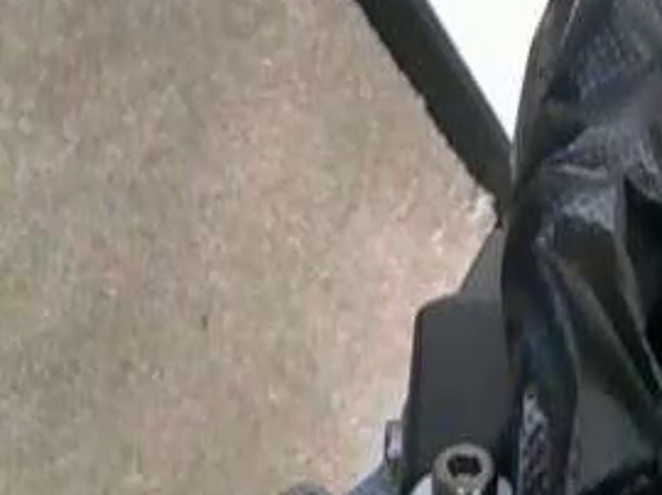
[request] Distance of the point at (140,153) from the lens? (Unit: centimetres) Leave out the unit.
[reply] 47.4
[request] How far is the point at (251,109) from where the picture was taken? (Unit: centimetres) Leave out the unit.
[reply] 52.7
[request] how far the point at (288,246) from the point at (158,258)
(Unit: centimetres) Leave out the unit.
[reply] 9.6
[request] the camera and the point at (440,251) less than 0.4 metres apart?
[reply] no
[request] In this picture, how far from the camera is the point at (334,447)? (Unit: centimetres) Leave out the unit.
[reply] 57.0
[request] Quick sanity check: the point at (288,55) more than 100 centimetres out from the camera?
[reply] no
